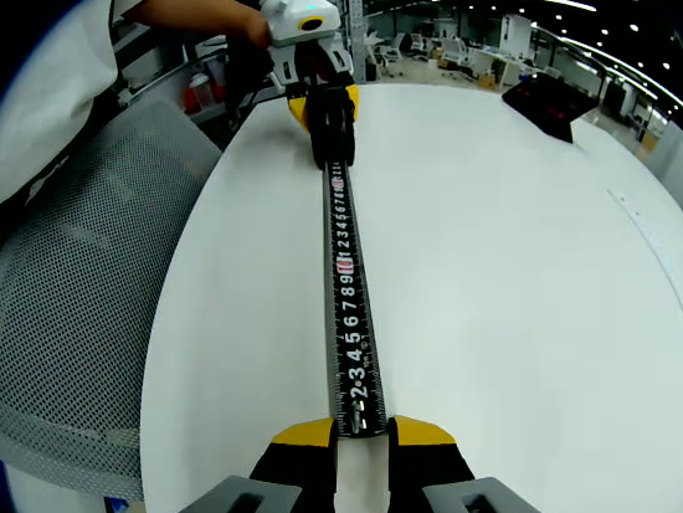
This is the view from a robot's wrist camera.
* **the point at (426, 266) depth:** 17.3 centimeters
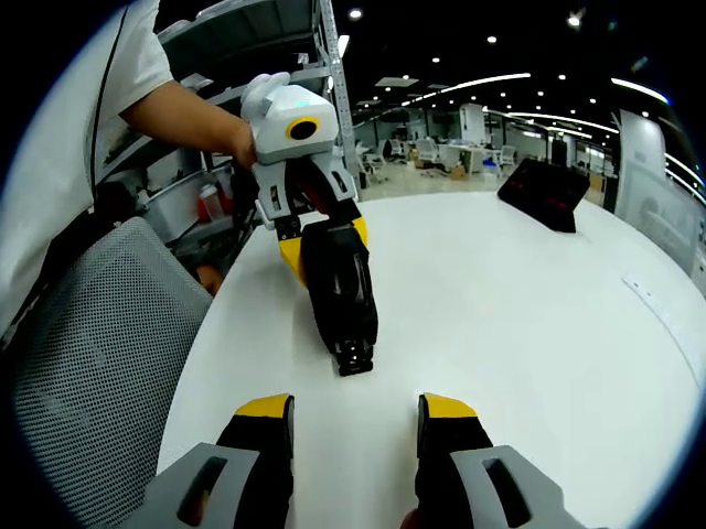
* **the point at (355, 386) depth:** 15.4 centimeters
